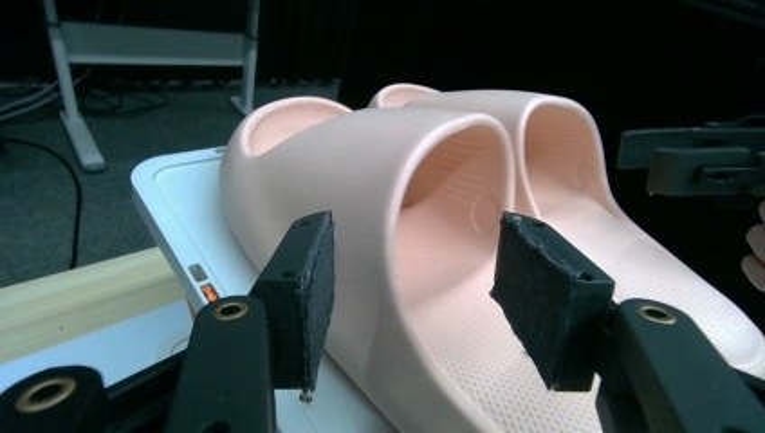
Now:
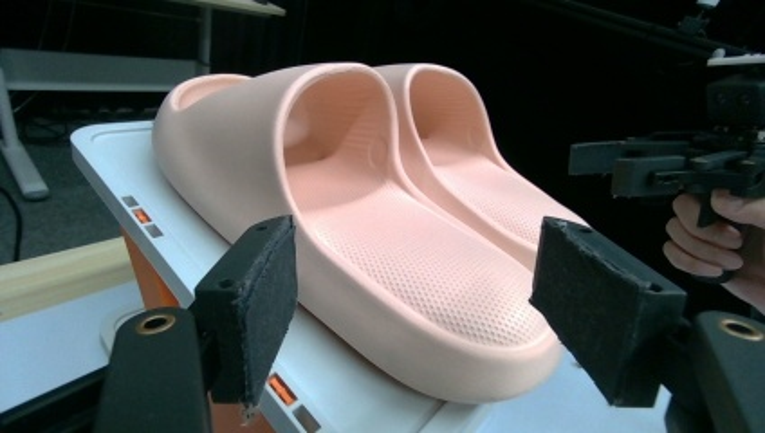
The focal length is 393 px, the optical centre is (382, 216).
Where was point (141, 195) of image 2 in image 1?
[209, 262]
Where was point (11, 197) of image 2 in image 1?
[72, 168]
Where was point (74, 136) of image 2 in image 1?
[136, 172]
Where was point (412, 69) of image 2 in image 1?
[528, 105]
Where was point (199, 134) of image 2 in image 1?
[279, 197]
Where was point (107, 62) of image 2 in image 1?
[159, 35]
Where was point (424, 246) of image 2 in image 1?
hidden
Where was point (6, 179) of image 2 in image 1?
[68, 150]
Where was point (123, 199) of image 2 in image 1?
[189, 268]
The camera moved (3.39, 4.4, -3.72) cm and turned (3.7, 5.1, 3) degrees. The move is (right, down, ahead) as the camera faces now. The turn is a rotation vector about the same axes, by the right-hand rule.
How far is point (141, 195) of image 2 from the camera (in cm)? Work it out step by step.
Match in image 1: (209, 262)
Lens distortion: small
Without the rotation = (209, 262) rotated by (-3.7, -5.1, -3) degrees = (167, 301)
Parallax in y = 301 - 195 = 106 px
Pixels from centre = 301 - 216 = 85 px
Depth = (focal length * move down - pixels from centre * move ahead) / parallax = (393 * 4.4 - 85 * (-3.72)) / 106 = (1729.2 - (-316.2)) / 106 = 2045.4 / 106 = 19.3 cm
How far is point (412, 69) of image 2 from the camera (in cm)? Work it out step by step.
Match in image 1: (528, 105)
Lens distortion: small
Without the rotation = (528, 105) rotated by (-3.7, -5.1, -3) degrees = (482, 128)
Parallax in x = 482 - 412 = 70 px
Pixels from centre = 482 - 382 = 100 px
Depth = (focal length * move right - pixels from centre * move ahead) / parallax = (393 * 3.39 - 100 * (-3.72)) / 70 = (1332.27 - (-372)) / 70 = 1704.27 / 70 = 24.3 cm
